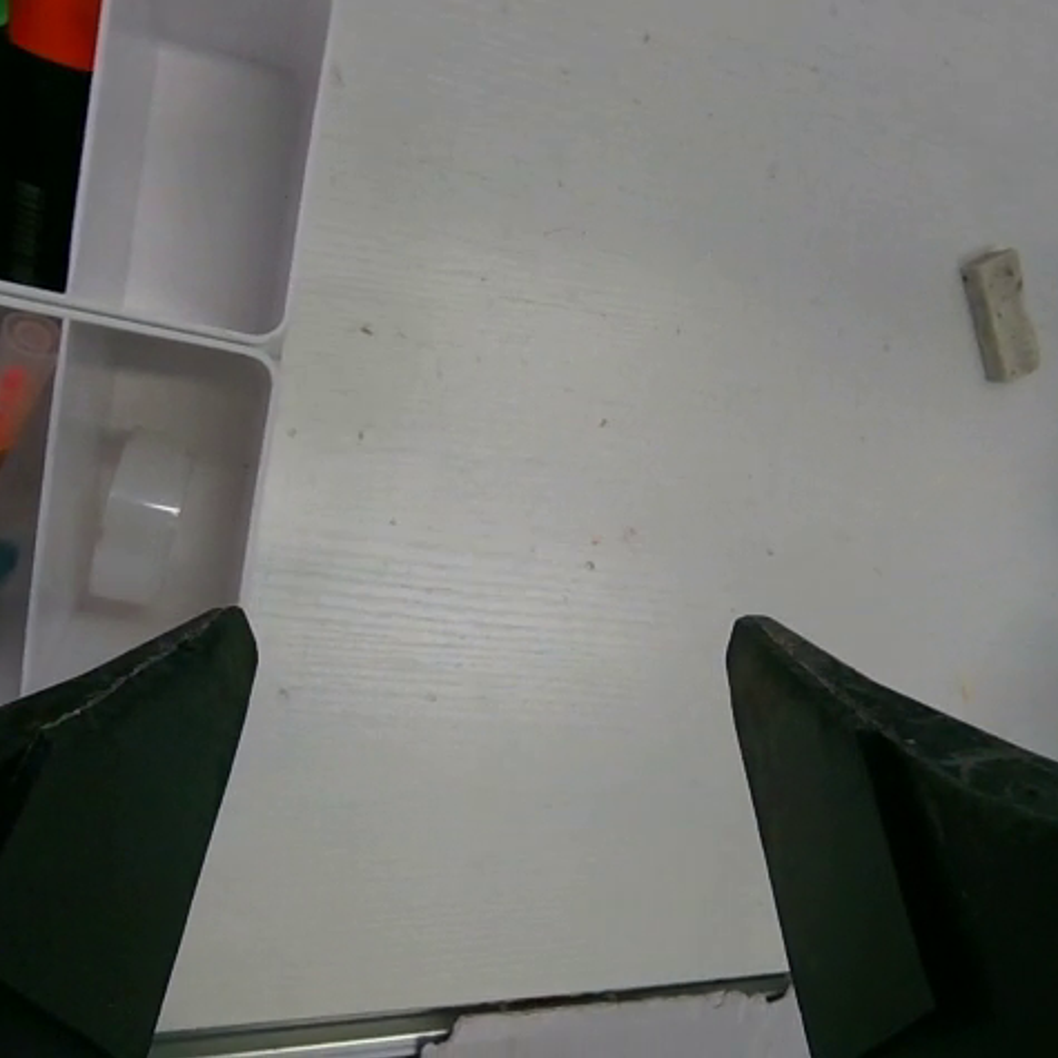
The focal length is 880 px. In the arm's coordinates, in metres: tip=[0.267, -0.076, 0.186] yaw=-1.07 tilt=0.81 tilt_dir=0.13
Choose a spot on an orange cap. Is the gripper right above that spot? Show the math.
Orange cap: at (56, 41)
Spot straight below the gripper: (337, 517)
Error right in the image ~ -0.072 m
Error up in the image ~ 0.124 m
Image right, in the arm's axes = (cos(yaw), sin(yaw)) = (cos(-1.07), sin(-1.07)) = (0.480, -0.877)
Image up, in the arm's axes = (-sin(yaw), cos(yaw)) = (0.877, 0.480)
Move = error right * image right + error up * image up = -0.072 * (0.480, -0.877) + 0.124 * (0.877, 0.480) = (0.074, 0.123) m
Goal = tip + move = (0.267, -0.076) + (0.074, 0.123) = (0.341, 0.047) m
Length of the move = sqrt(0.074**2 + 0.123**2) = 0.144 m
Lined up (within 0.02 m)? 0.144 >= 0.02, so no
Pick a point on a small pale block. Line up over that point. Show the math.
Small pale block: at (992, 275)
Spot straight below the gripper: (337, 517)
Error right in the image ~ 0.272 m
Error up in the image ~ 0.093 m
Image right, in the arm's axes = (cos(yaw), sin(yaw)) = (cos(-1.07), sin(-1.07)) = (0.480, -0.877)
Image up, in the arm's axes = (-sin(yaw), cos(yaw)) = (0.877, 0.480)
Move = error right * image right + error up * image up = 0.272 * (0.480, -0.877) + 0.093 * (0.877, 0.480) = (0.212, -0.194) m
Goal = tip + move = (0.267, -0.076) + (0.212, -0.194) = (0.479, -0.270) m
Length of the move = sqrt(0.212**2 + (-0.194)**2) = 0.287 m
Lined up before the move (within 0.02 m)? 0.287 >= 0.02, so no
